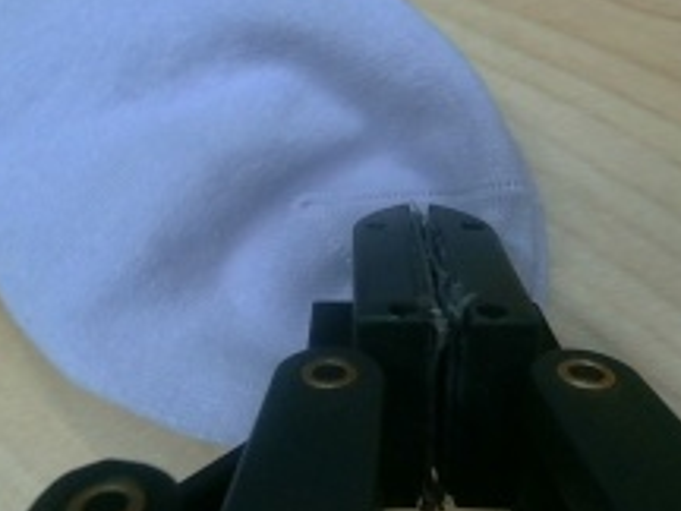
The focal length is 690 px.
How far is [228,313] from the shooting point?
0.330ft

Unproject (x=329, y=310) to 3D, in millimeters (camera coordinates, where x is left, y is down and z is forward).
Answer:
(1, 7, 86)

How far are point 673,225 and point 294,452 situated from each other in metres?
0.084

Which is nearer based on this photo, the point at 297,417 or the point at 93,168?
the point at 297,417

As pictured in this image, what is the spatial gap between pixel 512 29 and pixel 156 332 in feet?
0.297

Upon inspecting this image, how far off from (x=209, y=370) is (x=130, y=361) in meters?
0.012

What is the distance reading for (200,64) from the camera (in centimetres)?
11.8

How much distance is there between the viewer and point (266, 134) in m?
0.109

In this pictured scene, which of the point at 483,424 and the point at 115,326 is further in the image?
the point at 115,326

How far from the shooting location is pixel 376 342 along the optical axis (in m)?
0.076

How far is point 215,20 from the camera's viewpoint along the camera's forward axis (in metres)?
0.119

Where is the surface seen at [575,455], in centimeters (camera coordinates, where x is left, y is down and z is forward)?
(-2.1, 1.8, 6.1)

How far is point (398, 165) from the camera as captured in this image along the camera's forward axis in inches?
4.32

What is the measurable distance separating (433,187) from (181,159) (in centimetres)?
4.0

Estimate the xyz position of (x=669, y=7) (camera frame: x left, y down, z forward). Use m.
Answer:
(-0.065, -0.049, 0.132)

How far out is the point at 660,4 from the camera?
0.133 metres

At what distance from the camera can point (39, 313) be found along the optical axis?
10.5cm

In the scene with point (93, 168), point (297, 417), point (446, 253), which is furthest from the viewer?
point (93, 168)

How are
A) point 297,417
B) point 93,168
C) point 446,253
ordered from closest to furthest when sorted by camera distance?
point 297,417
point 446,253
point 93,168

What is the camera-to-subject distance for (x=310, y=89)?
0.114 metres

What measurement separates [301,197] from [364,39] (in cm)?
2.9

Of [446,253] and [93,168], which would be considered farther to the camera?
[93,168]
